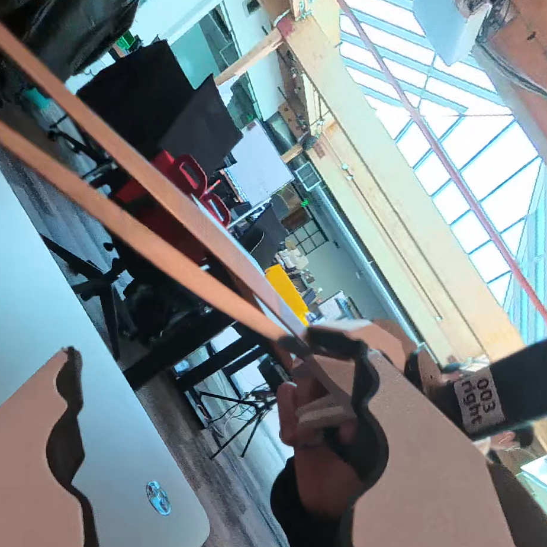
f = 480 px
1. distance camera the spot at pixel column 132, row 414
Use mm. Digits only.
454
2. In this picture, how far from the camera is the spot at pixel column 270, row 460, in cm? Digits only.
349.1
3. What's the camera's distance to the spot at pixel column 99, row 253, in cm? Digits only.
286.9
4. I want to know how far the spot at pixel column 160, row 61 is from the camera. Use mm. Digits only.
3213
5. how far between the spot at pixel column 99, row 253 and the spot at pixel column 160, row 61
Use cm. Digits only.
121.1
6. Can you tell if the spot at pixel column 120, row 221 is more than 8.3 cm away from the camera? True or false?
True
